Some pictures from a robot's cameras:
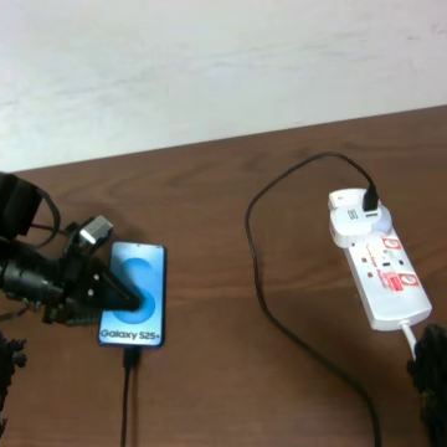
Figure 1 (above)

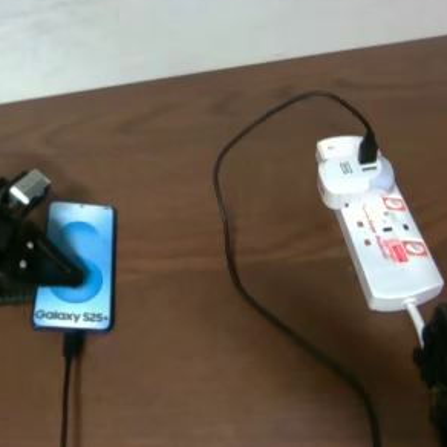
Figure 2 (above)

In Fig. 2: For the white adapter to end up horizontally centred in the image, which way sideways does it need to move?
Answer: left
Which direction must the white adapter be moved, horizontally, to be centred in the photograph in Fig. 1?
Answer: left
